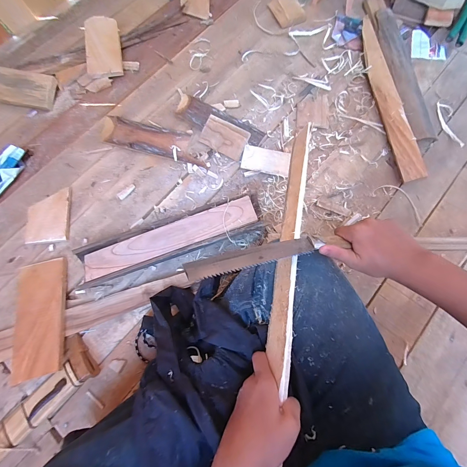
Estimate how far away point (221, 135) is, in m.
0.64
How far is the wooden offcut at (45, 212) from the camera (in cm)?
61.3
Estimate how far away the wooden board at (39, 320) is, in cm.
53.0
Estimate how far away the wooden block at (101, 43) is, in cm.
74.1
